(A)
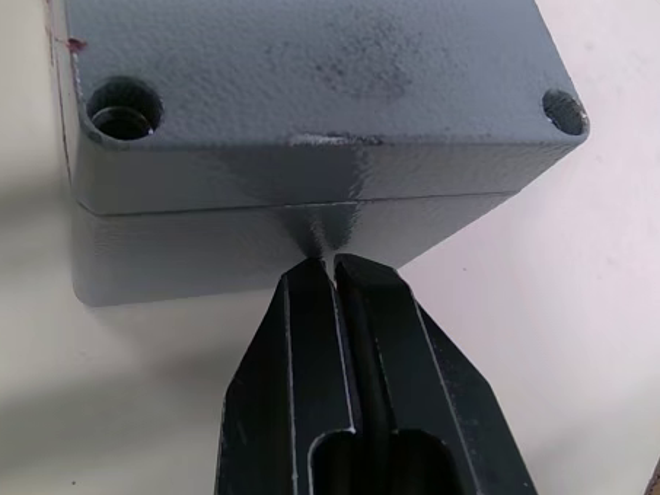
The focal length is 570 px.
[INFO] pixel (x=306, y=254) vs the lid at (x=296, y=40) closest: the lid at (x=296, y=40)
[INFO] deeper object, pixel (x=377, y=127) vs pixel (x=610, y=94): pixel (x=610, y=94)
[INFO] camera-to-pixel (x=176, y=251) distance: 8.3 cm
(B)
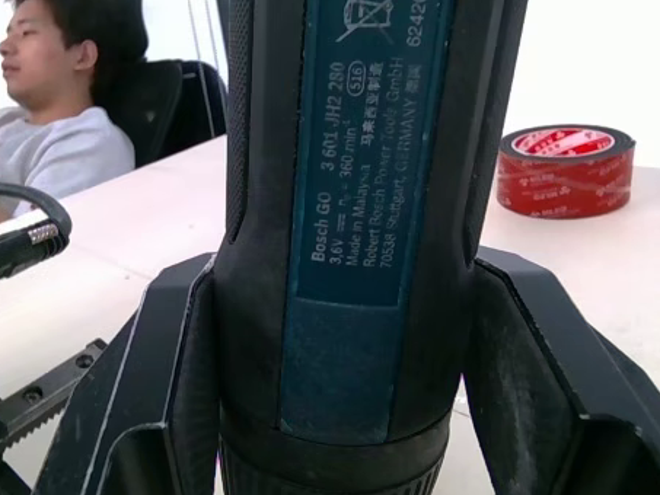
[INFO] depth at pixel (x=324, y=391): 7.7 cm
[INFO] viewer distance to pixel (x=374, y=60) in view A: 7.2 cm
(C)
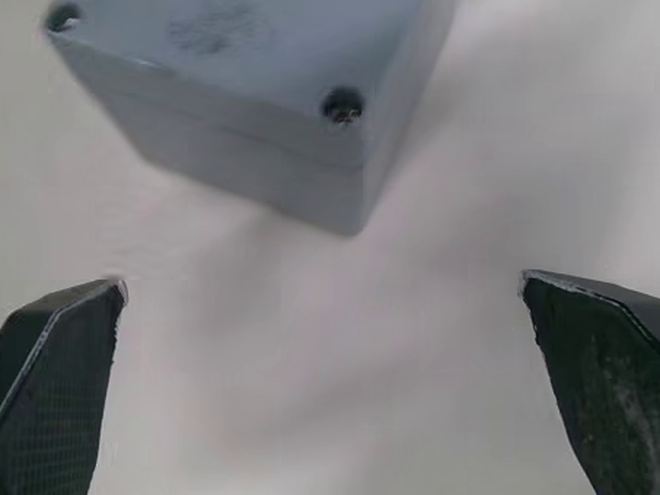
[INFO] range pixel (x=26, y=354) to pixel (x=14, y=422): 0.8 cm
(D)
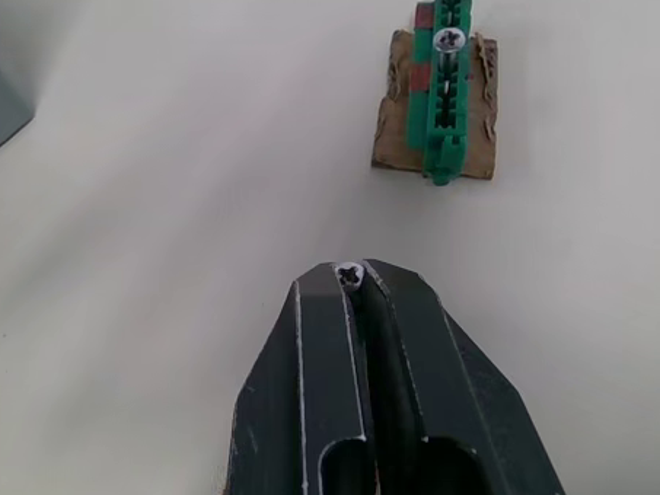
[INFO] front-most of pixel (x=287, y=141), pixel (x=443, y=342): pixel (x=443, y=342)
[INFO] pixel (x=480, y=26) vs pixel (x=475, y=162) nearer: pixel (x=475, y=162)
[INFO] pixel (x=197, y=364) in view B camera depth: 6.9 cm
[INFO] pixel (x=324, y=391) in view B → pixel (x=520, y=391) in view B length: 2.5 cm
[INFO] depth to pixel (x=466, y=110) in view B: 6.6 cm
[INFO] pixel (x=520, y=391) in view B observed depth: 6.8 cm
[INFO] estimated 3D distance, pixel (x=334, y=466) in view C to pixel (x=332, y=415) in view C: 1.2 cm
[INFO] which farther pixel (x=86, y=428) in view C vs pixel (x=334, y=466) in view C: pixel (x=334, y=466) in view C
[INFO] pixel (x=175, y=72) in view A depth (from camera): 6.1 cm
